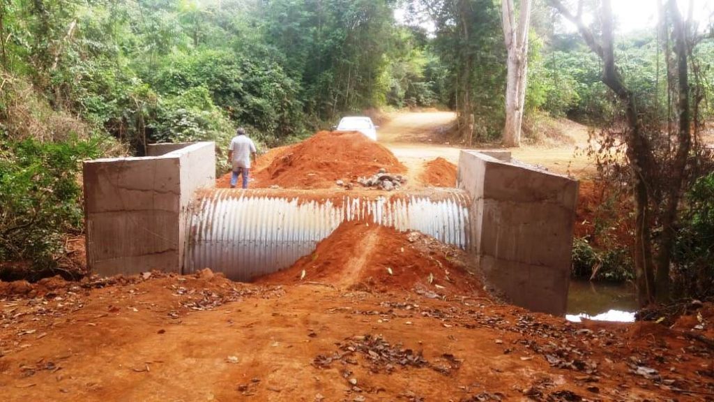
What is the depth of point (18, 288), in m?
7.20
